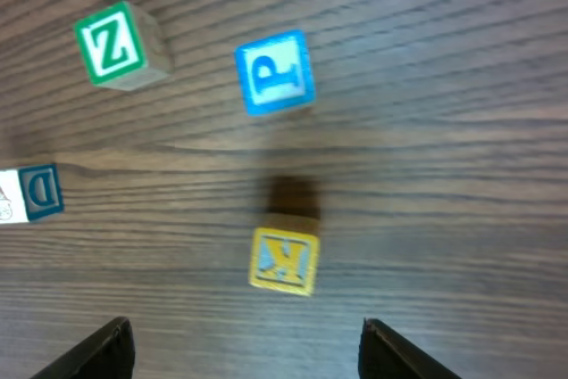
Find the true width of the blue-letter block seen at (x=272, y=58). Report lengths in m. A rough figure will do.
0.03 metres

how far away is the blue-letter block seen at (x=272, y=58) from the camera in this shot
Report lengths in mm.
153 millimetres

